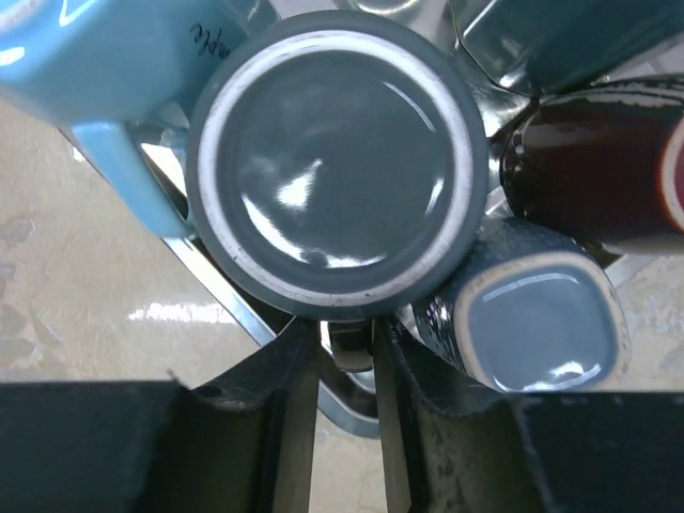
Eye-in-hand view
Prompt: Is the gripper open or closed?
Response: Partly open

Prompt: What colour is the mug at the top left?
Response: The mug at the top left is light blue.

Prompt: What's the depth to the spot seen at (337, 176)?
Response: Somewhere near 11.1 centimeters.

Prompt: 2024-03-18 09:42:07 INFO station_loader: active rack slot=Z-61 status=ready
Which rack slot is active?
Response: Z-61

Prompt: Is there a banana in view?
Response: No, there is no banana in view.

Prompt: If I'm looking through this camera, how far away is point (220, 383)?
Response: I'd estimate 7.9 centimeters.

